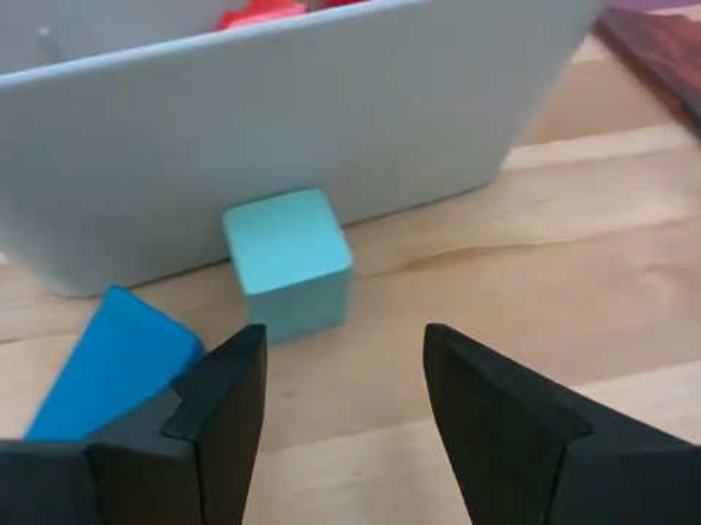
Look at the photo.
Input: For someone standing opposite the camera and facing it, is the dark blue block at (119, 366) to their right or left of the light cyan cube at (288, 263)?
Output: right
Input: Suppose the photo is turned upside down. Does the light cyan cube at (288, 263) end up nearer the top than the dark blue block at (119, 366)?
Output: no
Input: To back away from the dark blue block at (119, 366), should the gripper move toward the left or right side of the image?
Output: right
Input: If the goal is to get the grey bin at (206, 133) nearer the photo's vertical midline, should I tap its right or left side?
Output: left
